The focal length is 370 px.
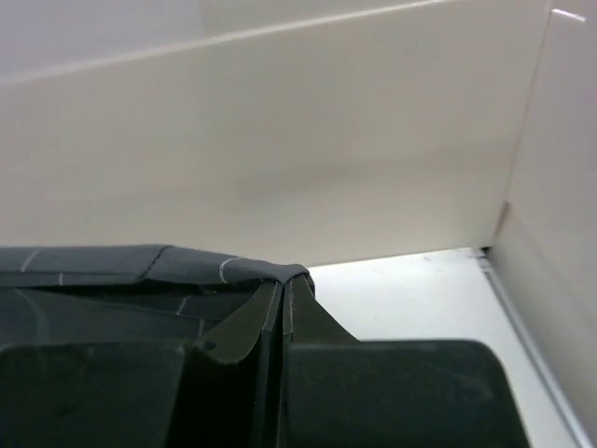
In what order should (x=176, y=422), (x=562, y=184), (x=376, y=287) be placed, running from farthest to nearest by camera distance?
(x=376, y=287) > (x=562, y=184) > (x=176, y=422)

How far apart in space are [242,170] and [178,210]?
0.590 ft

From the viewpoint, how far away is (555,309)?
25.88 inches

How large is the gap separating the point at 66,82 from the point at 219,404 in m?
0.749

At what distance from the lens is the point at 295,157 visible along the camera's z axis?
725 mm

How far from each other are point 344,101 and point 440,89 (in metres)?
0.171

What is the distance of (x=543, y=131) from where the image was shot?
0.622 metres

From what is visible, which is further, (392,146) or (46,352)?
(392,146)

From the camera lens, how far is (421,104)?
65.9cm

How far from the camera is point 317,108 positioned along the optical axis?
0.662 metres

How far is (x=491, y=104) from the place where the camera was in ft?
2.166

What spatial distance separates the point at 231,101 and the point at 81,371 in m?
0.671

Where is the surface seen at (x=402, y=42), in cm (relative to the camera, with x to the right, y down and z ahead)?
(17.0, -30.5, 59.4)

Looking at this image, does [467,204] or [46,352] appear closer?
[46,352]

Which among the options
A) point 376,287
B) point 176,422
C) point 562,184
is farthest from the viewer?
point 376,287

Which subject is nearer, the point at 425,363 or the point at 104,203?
the point at 425,363

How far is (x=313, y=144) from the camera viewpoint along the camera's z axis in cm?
70.8

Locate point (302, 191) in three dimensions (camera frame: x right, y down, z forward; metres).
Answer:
(0.007, -0.077, 0.778)

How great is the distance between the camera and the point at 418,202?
80.2 centimetres

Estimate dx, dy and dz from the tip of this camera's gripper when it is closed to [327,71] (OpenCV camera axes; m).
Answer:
(0.054, -0.287, 0.473)

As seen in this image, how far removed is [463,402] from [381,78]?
674mm

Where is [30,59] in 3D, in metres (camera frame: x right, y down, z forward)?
(-0.452, -0.284, 0.605)

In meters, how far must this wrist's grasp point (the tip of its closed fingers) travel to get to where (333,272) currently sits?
0.767

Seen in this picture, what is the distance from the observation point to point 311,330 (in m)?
0.081

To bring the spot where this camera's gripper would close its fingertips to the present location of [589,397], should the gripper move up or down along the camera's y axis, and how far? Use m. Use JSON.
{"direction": "down", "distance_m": 0.258}

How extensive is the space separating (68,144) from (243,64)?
0.377 meters

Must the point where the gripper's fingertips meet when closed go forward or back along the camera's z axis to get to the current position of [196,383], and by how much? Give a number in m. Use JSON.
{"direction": "back", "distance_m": 0.114}
